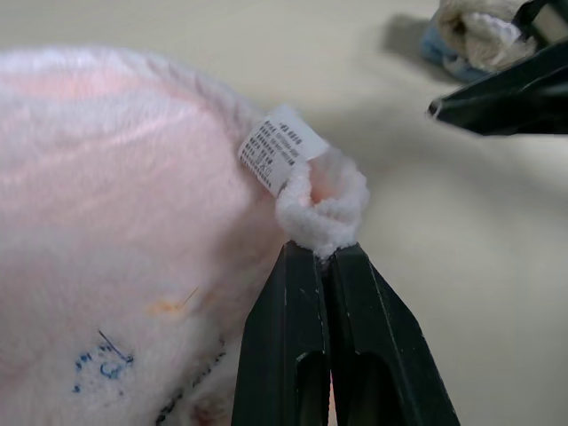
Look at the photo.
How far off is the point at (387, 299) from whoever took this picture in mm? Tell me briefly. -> Maybe 69 mm.
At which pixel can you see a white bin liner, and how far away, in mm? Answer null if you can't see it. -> null
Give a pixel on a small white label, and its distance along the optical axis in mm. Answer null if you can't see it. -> (280, 151), 108 mm
